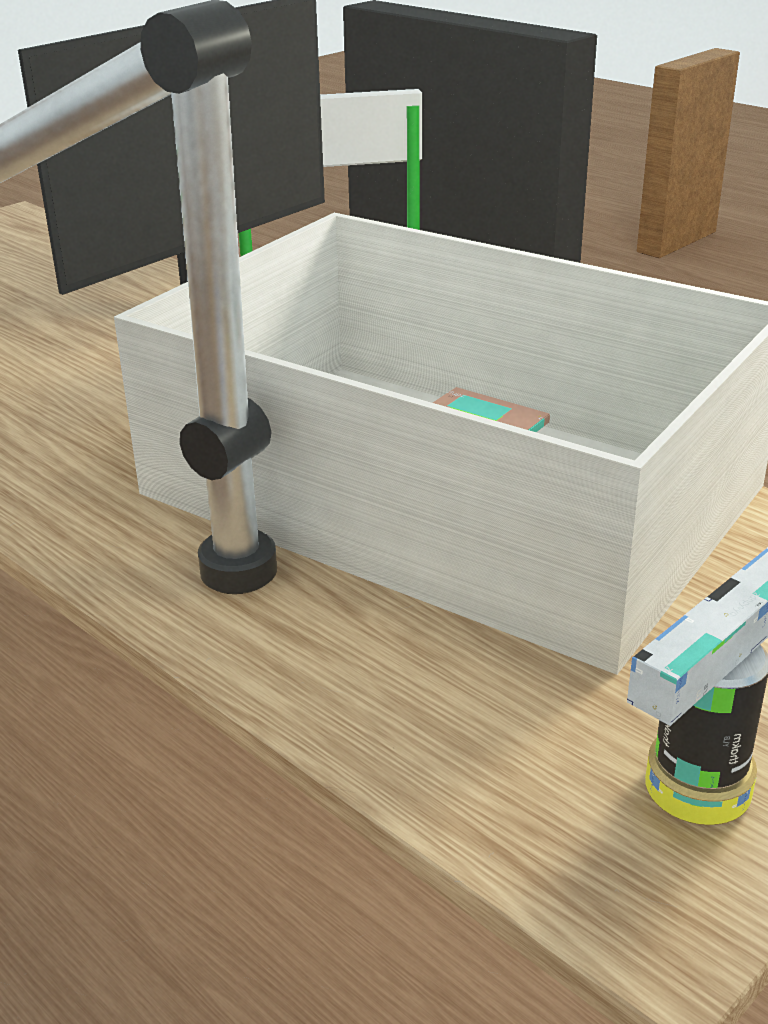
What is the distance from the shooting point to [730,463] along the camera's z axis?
1233 mm

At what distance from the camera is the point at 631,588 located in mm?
1068

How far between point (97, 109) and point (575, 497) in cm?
53.2

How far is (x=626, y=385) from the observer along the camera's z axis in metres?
1.42

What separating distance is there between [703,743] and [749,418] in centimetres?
45.3

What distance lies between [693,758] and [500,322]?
2.314 ft

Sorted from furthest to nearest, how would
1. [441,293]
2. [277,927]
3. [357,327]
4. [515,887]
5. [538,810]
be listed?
[277,927]
[357,327]
[441,293]
[538,810]
[515,887]

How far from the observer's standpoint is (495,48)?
3.03 meters

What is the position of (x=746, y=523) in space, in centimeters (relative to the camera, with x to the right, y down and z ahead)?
(39.8, 1.3, 132.1)

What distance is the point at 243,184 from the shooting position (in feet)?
5.86

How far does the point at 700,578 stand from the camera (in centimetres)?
123.5

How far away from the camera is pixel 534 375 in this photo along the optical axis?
1.49 m

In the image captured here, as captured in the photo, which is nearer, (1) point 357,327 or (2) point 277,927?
(1) point 357,327

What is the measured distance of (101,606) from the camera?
121.1cm

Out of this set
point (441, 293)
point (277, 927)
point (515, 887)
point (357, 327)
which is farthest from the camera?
point (277, 927)

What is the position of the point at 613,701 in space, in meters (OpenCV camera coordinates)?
(0.206, 0.170, 1.078)

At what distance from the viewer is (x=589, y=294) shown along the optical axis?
1391 mm

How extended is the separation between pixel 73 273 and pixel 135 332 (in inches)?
15.75

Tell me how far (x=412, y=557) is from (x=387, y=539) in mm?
31

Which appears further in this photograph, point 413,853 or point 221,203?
point 221,203

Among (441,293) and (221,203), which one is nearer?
(221,203)

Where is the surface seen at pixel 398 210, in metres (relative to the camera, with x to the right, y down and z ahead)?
(0.042, -0.875, 3.493)

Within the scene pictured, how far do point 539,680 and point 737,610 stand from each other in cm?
26.6
